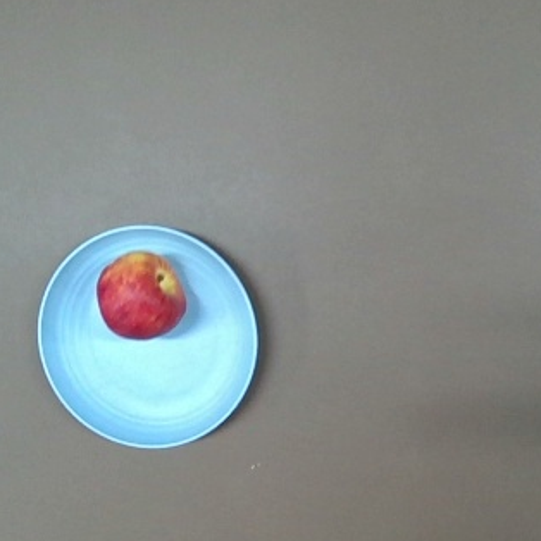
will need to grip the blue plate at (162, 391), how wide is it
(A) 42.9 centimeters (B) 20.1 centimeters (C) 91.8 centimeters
(B) 20.1 centimeters
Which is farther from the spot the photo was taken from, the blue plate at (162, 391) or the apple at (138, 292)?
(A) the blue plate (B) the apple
(A) the blue plate
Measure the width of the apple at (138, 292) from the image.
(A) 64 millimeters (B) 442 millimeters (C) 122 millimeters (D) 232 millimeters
(A) 64 millimeters
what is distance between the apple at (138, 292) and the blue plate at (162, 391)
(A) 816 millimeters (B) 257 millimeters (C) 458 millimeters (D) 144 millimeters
(D) 144 millimeters
